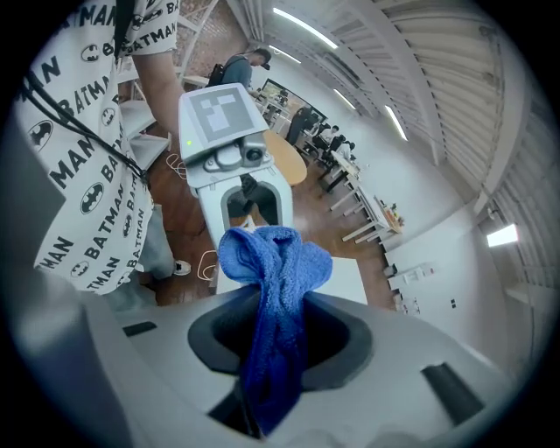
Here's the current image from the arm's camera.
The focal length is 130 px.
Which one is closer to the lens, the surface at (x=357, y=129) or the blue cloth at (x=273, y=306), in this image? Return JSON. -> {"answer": "blue cloth at (x=273, y=306)"}
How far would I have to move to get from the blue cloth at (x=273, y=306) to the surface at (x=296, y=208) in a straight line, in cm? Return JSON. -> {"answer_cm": 207.9}
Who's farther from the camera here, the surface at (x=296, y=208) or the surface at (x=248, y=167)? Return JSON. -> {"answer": "surface at (x=296, y=208)"}
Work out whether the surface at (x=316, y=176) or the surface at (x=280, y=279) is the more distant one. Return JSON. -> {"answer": "surface at (x=316, y=176)"}
